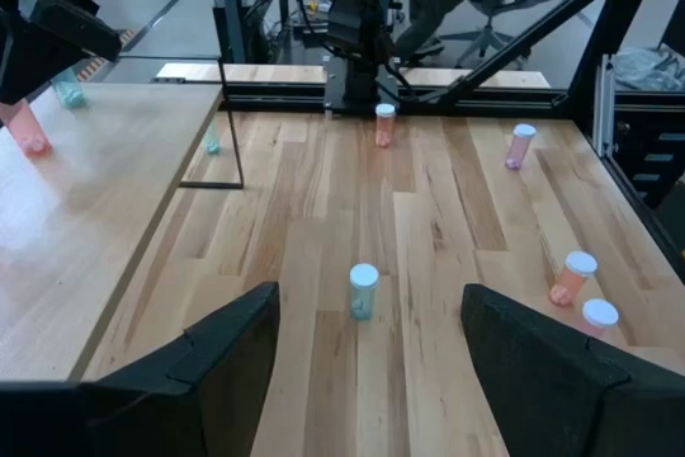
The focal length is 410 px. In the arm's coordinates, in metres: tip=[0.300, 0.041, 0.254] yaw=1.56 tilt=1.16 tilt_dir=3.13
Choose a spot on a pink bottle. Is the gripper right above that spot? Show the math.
Pink bottle: at (15, 114)
Going straight down, the gripper lands: below the image
Error right in the image ≈ -0.290 m
Error up in the image ≈ 0.255 m
Image right, in the arm's axes = (cos(yaw), sin(yaw)) = (cos(1.56), sin(1.56)) = (0.011, 1.000)
Image up, in the arm's axes = (-sin(yaw), cos(yaw)) = (-1.000, 0.011)
Move = error right · image right + error up · image up = -0.290 · (0.011, 1.000) + 0.255 · (-1.000, 0.011) = (-0.258, -0.287) m
Target = tip + move = (0.300, 0.041) + (-0.258, -0.287) = (0.042, -0.246) m
Length of the move = √((-0.258)² + (-0.287)²) = 0.386 m
Lined up (within 0.02 m)? 0.386 ≥ 0.02, so no
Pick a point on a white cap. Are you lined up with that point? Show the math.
White cap: at (599, 311)
Going straight down, the gripper lands: below the image
Error right in the image ≈ 0.209 m
Error up in the image ≈ 0.141 m
Image right, in the arm's axes = (cos(yaw), sin(yaw)) = (cos(1.56), sin(1.56)) = (0.011, 1.000)
Image up, in the arm's axes = (-sin(yaw), cos(yaw)) = (-1.000, 0.011)
Move = error right · image right + error up · image up = 0.209 · (0.011, 1.000) + 0.141 · (-1.000, 0.011) = (-0.139, 0.211) m
Target = tip + move = (0.300, 0.041) + (-0.139, 0.211) = (0.161, 0.252) m
Length of the move = √((-0.139)² + 0.211²) = 0.253 m
Lined up (within 0.02 m)? 0.253 ≥ 0.02, so no
